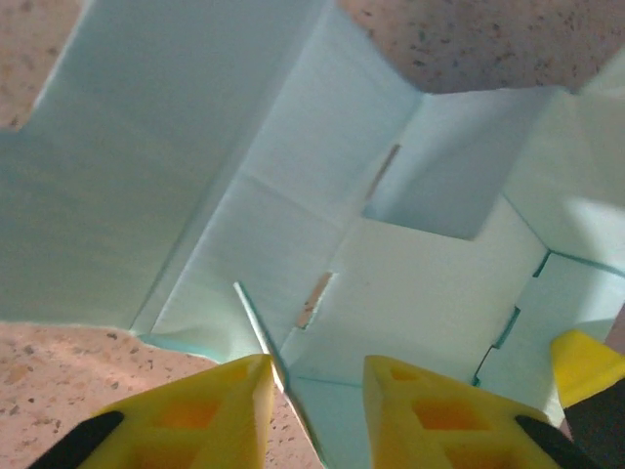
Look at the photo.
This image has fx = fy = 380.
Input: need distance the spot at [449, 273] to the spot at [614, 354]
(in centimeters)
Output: 8 cm.
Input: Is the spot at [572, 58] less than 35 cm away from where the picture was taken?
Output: Yes.
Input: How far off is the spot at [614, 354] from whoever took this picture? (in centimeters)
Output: 16 cm.
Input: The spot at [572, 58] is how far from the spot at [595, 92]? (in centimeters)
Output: 10 cm.
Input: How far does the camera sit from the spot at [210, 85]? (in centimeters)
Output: 10 cm.
